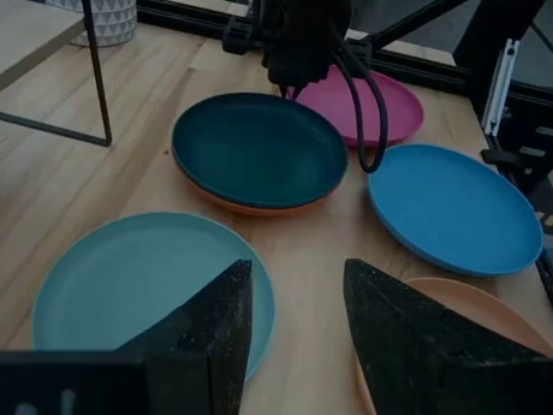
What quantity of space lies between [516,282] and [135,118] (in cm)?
49.1

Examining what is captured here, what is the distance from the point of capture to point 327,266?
15.52 inches

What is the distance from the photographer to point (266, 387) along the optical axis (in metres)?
0.301

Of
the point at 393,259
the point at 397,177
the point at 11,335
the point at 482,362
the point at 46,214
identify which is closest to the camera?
the point at 482,362

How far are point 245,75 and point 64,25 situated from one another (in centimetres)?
32.8

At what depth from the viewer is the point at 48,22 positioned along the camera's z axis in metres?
0.330

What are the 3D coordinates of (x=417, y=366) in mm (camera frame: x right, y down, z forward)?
(24, 27, 66)

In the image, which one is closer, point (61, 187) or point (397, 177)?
point (61, 187)

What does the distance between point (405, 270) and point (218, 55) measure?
1.525 feet

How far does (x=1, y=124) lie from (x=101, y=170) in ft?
0.463

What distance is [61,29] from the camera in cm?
32.7

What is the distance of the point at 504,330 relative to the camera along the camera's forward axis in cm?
37.3

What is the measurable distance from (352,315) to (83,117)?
1.587ft

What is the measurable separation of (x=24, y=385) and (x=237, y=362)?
0.178 feet

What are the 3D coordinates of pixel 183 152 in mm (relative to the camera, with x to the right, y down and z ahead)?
(-103, -61, 429)

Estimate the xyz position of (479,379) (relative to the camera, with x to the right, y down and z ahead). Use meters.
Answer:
(0.026, 0.022, 0.051)

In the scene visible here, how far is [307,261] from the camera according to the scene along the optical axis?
1.292 feet

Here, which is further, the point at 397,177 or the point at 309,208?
the point at 397,177

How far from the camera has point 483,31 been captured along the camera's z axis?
704 mm

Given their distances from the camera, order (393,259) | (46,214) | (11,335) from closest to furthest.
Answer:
(11,335), (46,214), (393,259)

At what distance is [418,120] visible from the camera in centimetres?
58.5

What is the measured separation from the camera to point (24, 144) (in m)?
0.428

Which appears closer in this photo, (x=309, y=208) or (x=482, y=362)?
(x=482, y=362)
